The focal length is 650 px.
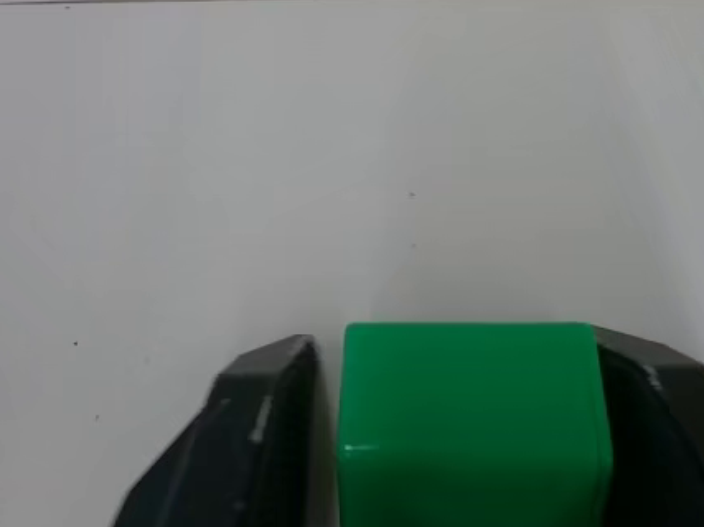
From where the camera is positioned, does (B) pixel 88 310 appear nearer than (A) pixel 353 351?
No

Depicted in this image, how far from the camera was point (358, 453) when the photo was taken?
2.81 inches

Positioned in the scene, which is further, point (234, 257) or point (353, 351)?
point (234, 257)

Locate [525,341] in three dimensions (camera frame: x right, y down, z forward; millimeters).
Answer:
(21, 10, 79)

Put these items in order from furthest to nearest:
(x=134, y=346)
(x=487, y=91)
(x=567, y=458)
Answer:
1. (x=487, y=91)
2. (x=134, y=346)
3. (x=567, y=458)

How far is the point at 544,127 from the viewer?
0.124m

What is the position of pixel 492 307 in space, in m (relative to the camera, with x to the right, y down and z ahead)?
(0.022, 0.007, 0.102)

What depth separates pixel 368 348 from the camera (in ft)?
0.265

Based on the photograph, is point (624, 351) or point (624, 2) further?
point (624, 2)

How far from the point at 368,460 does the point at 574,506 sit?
0.94 inches

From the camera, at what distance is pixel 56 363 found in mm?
104

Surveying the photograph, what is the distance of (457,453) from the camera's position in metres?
0.070

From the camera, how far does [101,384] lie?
101mm

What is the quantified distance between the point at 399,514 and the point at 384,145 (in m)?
0.072

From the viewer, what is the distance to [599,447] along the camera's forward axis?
6.9 cm

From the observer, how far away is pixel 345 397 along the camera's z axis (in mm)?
76

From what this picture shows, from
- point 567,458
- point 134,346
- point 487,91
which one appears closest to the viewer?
point 567,458

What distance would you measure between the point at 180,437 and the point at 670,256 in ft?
0.272

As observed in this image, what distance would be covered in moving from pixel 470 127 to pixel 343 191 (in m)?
0.028

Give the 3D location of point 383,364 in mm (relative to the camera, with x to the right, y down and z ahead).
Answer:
(4, 12, 79)

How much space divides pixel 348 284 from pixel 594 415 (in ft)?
0.156

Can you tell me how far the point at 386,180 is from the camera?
119mm
